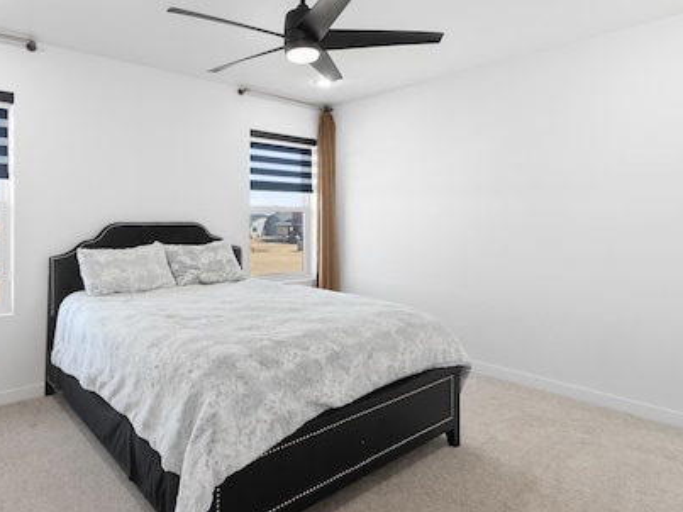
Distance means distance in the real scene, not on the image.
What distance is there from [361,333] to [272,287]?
1.35 m

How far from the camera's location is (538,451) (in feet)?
9.25

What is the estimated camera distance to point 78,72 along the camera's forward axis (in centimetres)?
327

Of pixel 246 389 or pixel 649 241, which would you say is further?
pixel 649 241

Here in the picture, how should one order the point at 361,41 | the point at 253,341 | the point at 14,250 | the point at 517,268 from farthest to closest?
the point at 517,268
the point at 14,250
the point at 361,41
the point at 253,341

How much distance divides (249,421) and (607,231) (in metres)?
2.90

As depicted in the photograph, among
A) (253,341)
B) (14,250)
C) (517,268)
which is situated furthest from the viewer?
(517,268)

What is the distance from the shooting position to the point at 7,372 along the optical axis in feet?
9.90

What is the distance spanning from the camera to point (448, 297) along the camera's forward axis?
14.4 feet

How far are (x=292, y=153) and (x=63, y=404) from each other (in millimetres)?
3240

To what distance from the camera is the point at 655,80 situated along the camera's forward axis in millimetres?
3298

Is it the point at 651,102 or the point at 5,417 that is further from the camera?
the point at 651,102

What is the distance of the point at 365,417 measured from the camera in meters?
2.23

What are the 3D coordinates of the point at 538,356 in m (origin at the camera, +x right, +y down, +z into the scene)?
(1.45, 0.76, 3.88)

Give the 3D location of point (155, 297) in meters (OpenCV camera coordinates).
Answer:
(-1.23, 0.27, 2.99)

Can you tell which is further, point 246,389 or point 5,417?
point 5,417

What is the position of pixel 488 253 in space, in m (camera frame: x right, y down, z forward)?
(1.17, -0.03, 4.12)

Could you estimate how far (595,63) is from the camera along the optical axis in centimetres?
350

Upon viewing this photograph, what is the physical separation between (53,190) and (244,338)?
219 cm

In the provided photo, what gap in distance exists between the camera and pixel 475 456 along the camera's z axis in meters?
2.71

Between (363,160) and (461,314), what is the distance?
1.82 metres

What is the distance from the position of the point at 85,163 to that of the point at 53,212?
441 mm

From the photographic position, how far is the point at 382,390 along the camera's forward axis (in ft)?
7.63
